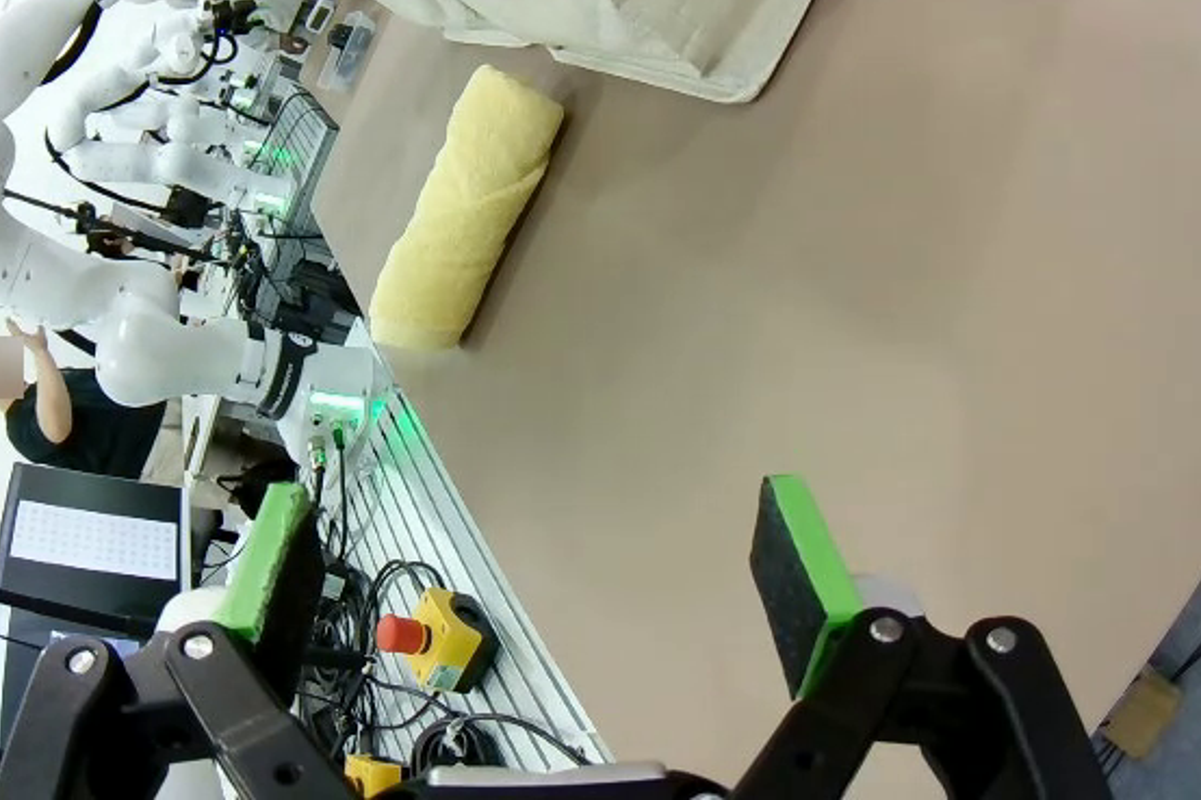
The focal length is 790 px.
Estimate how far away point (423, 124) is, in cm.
85.5
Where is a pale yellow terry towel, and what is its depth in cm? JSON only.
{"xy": [491, 165], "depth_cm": 55.3}
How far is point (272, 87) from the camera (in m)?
3.79
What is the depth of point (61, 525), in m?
1.14
